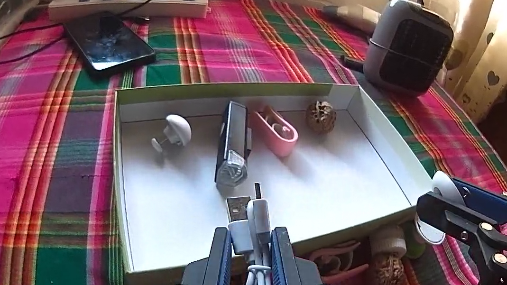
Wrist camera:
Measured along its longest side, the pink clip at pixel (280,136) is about 4 cm.
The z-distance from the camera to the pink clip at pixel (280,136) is 25 cm.
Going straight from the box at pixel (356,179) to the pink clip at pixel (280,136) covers 8 cm.
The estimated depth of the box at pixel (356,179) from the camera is 25 cm.
